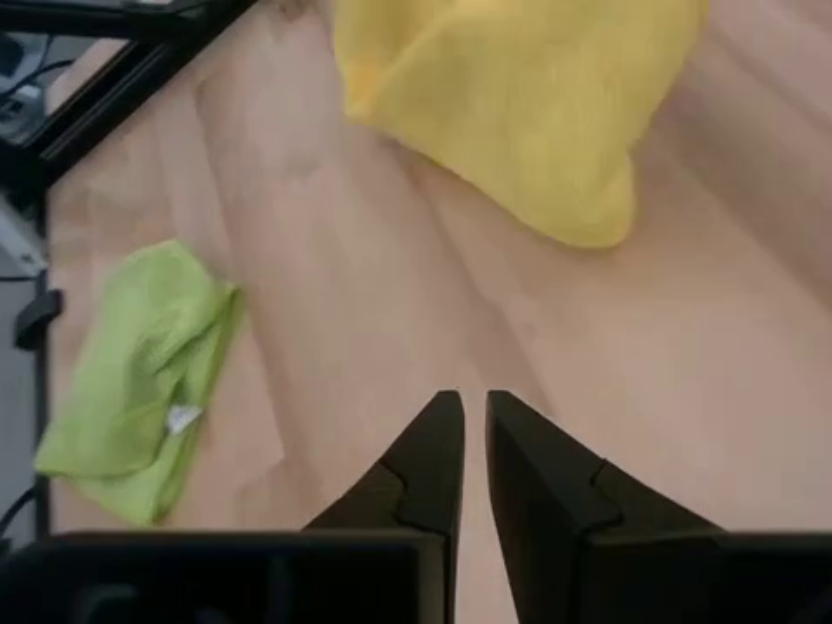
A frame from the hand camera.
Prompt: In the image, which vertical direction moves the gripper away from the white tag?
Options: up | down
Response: up

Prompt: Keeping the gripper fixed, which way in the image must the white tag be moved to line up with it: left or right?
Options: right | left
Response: right

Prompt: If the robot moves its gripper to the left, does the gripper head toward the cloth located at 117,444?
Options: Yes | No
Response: Yes

